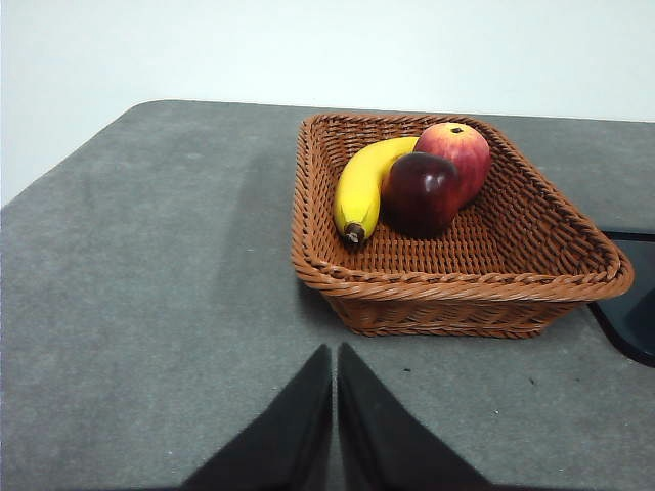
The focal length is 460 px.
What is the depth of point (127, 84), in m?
0.692
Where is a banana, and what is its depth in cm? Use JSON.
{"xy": [366, 168], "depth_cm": 39.7}
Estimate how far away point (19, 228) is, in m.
0.389
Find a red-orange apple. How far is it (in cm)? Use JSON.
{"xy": [455, 142], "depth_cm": 39.3}
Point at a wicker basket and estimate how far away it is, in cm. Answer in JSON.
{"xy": [519, 258], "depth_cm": 35.1}
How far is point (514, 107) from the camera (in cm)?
72.8
